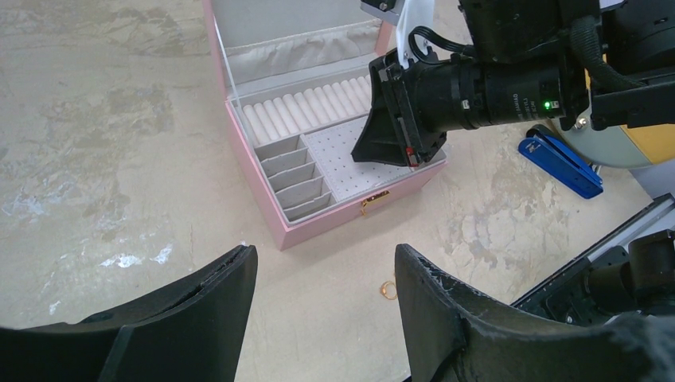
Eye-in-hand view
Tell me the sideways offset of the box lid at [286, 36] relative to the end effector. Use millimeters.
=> left 56
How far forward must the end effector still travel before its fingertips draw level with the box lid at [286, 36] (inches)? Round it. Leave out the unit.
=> 12
